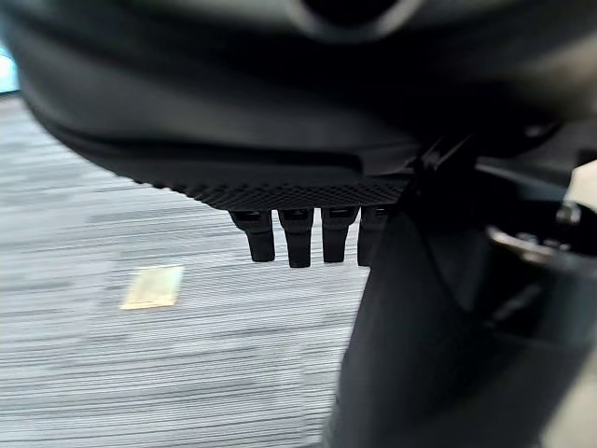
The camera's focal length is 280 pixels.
[request] What's the depth to the surface at (x=375, y=390)? I need it in cm. Round it. Number only.
[reply] 7
[request] In terms of distance to the camera, which is greater: the surface at (x=261, y=16) or the surface at (x=117, y=325)?
[reply] surface at (x=117, y=325)
[request] Give the depth of the surface at (x=205, y=315) relative to the camera. I need it in cm. Round it. Number only.
[reply] 74
[request] What depth would a depth sensor at the camera report for the surface at (x=159, y=371)? I need it in cm. Round it. Number only.
[reply] 67
